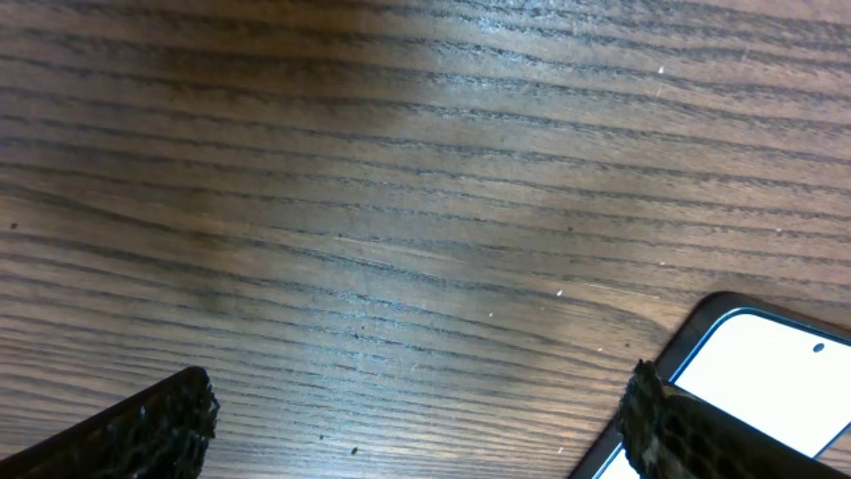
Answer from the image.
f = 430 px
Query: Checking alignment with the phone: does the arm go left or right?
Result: right
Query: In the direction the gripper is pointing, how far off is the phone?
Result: ~27 mm
